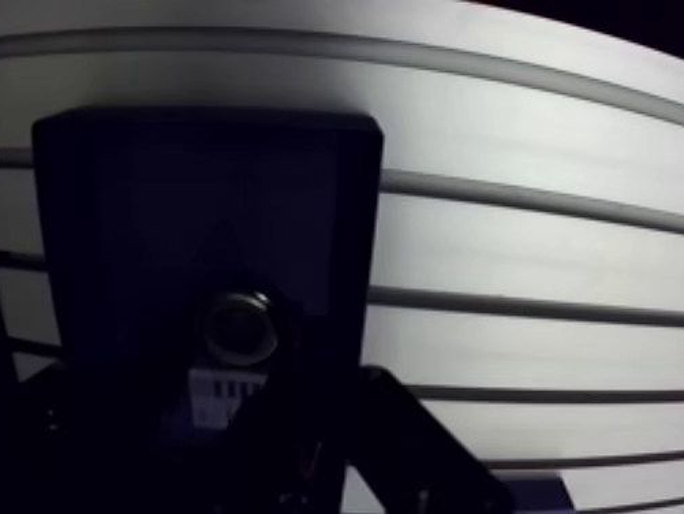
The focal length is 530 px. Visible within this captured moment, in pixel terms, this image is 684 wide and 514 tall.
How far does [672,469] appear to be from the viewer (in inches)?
10.90

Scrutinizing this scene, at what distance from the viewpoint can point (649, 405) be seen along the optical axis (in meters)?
0.25

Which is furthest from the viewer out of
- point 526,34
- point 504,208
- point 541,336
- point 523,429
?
point 523,429

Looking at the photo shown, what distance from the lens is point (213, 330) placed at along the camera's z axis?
6.85 inches

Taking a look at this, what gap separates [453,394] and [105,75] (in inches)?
8.49

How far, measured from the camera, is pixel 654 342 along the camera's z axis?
23.5cm

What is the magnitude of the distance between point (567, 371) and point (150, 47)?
241 mm

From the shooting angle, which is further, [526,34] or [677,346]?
[677,346]

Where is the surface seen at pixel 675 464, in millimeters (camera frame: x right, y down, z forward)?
(222, 135, 275)

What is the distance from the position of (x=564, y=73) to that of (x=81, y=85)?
0.20 m

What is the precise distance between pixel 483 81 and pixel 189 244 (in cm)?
13.3

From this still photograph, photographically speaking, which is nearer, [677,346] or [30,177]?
[30,177]

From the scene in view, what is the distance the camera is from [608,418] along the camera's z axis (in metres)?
0.26

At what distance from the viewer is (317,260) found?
209 millimetres

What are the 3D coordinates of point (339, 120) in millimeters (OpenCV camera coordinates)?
(-1, -48, 179)

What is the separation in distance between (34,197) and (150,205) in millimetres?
60

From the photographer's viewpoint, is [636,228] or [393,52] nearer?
[393,52]

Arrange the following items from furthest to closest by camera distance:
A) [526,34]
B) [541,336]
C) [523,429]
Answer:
[523,429] → [541,336] → [526,34]

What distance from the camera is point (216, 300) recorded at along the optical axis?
173 mm

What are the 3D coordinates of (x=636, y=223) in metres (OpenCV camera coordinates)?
(0.137, -0.016, 0.215)

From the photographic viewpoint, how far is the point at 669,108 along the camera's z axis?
0.645 ft

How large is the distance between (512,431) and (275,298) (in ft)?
0.52

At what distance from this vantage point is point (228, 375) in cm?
22.9
